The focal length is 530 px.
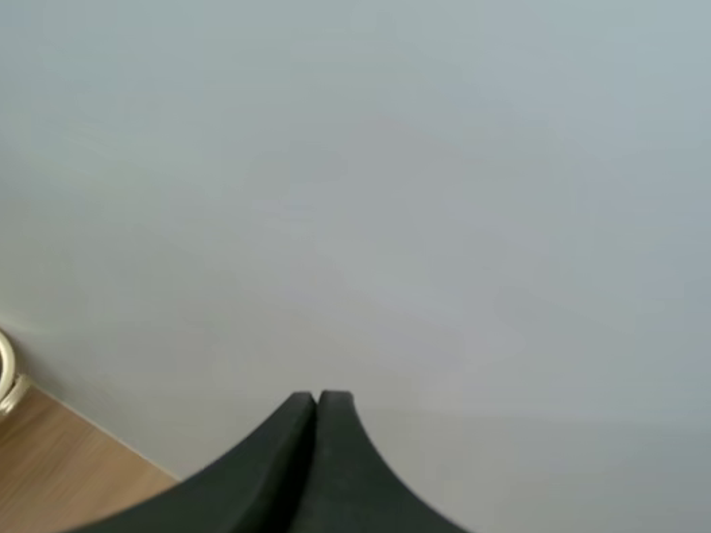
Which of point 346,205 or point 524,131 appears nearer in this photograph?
point 524,131

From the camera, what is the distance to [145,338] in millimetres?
443

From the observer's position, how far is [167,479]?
1.818 ft

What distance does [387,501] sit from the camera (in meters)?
0.069

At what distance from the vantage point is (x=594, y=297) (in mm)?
253

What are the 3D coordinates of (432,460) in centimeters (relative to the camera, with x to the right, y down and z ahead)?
(5.5, 14.0, 37.2)

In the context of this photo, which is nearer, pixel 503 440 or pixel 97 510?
pixel 503 440

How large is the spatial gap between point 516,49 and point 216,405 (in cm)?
36.8

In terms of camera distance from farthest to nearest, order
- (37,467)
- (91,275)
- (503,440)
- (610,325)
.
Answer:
(37,467)
(91,275)
(503,440)
(610,325)

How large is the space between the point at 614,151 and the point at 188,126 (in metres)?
0.223

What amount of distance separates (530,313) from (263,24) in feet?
0.643

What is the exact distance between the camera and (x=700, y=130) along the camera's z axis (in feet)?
0.640

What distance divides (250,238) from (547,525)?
11.24 inches

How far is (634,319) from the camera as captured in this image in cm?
25.1

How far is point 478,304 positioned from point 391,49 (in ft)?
0.453

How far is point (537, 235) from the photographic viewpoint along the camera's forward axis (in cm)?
24.7

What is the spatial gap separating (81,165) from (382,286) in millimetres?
224

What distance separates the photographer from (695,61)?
0.605ft

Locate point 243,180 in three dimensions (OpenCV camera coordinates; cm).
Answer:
(-6.4, -5.0, 30.4)

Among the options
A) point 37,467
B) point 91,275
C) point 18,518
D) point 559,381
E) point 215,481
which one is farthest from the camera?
point 37,467

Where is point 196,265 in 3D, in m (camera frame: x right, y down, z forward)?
(-0.109, -0.001, 0.364)

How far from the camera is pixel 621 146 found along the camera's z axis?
0.690 feet

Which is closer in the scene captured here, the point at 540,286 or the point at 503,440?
the point at 540,286
